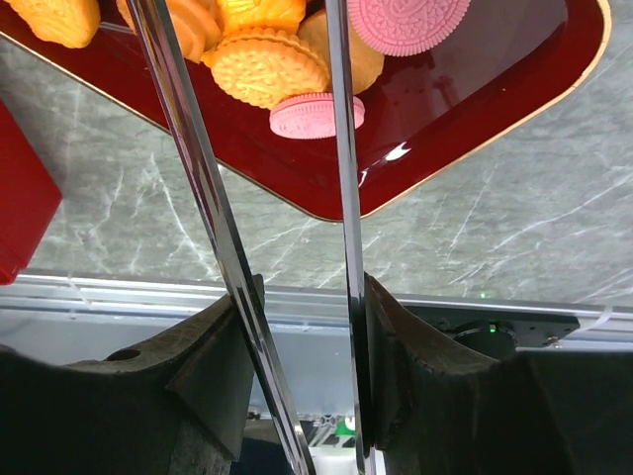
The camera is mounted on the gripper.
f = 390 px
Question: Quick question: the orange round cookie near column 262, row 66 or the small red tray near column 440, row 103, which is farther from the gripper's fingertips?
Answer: small red tray

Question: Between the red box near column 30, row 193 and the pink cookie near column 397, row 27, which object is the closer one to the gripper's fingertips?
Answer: pink cookie

